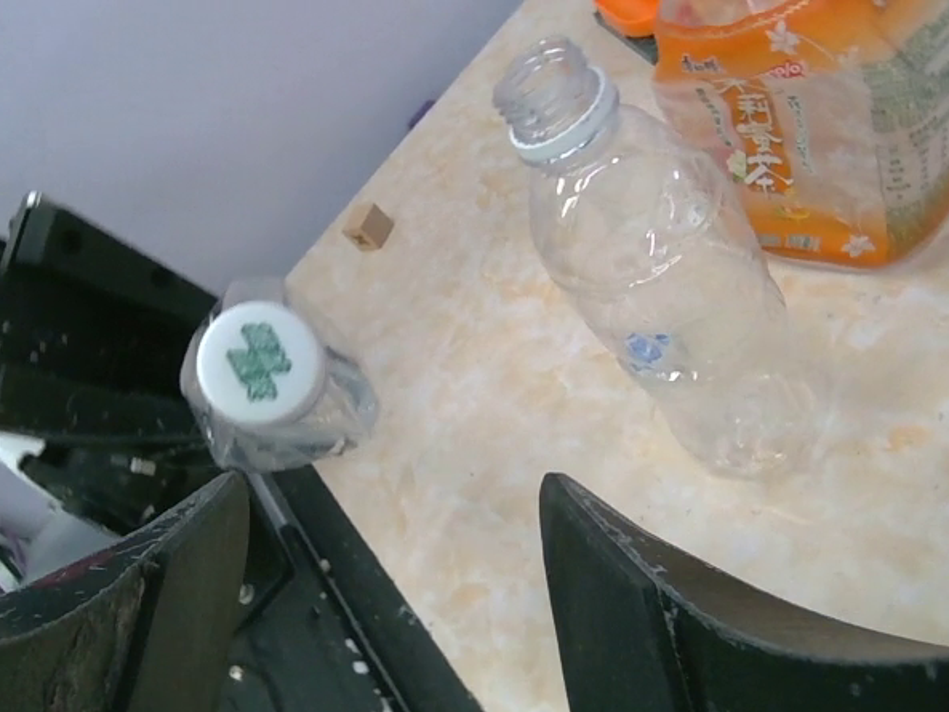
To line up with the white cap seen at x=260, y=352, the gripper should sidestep left.
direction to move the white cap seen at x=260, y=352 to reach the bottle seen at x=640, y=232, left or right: right
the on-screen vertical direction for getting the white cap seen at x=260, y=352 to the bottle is up
